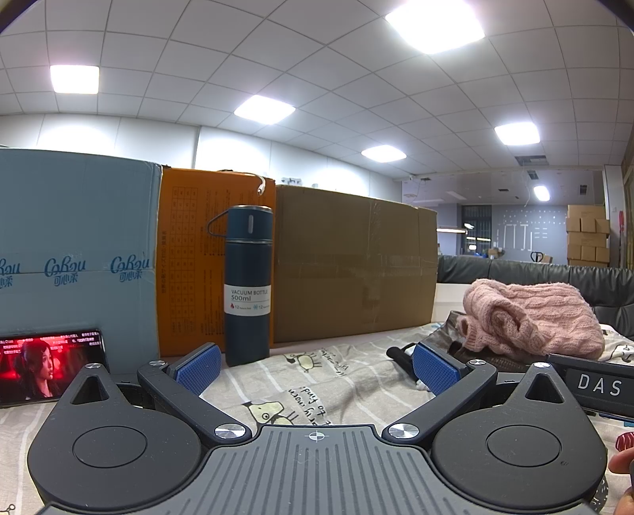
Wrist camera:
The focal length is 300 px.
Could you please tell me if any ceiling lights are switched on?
Yes, several are on.
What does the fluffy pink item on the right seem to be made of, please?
Knitted fabric or yarn
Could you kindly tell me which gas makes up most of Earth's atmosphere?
Nitrogen
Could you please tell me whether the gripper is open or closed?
It is open.
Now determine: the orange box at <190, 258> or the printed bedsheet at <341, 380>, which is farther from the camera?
Comparing how far the orange box at <190, 258> and the printed bedsheet at <341, 380> are from the camera, the farther is the orange box.
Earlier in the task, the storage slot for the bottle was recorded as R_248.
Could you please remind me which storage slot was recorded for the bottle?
R_248
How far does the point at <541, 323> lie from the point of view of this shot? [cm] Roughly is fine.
The camera is separated from the point at <541, 323> by 27 cm.
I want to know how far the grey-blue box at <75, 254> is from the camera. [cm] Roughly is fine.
The range from the camera to the grey-blue box at <75, 254> is 25 cm.
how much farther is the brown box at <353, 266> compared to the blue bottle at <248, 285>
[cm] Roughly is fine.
The additional distance from the camera to the brown box at <353, 266>, beyond the blue bottle at <248, 285>, is 19 cm.
